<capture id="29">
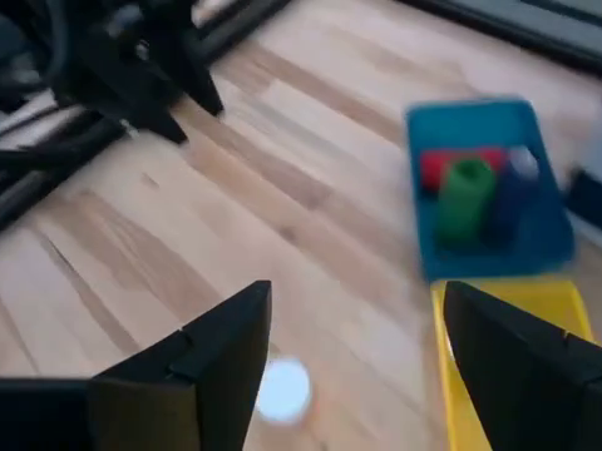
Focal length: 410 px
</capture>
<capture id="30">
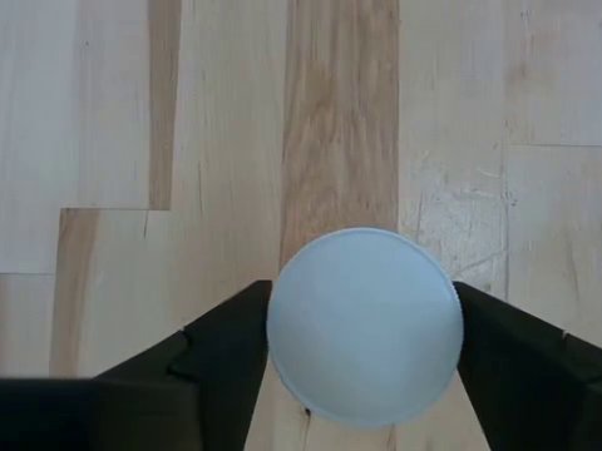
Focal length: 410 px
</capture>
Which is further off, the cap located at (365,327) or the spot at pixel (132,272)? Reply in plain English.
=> Farther: the spot at pixel (132,272)
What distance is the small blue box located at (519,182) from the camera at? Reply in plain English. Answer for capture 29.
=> Roughly 31.7 centimetres.
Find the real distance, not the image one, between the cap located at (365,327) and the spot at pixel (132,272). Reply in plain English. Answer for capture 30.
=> Around 10.9 centimetres, point to point.
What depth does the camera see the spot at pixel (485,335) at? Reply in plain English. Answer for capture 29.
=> It's 8.1 centimetres away.
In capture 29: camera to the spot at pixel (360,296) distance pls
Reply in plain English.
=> Close to 39.9 centimetres.
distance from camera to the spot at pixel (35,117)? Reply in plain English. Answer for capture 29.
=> About 60.8 centimetres.
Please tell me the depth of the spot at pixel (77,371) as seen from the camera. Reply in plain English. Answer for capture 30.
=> 16.0 centimetres.
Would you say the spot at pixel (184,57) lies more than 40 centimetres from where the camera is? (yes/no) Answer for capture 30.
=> No.
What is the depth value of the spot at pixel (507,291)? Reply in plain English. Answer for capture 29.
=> Roughly 32.7 centimetres.
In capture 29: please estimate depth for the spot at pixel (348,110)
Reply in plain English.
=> About 52.4 centimetres.
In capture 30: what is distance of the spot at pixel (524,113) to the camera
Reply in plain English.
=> The depth is 16.2 centimetres.
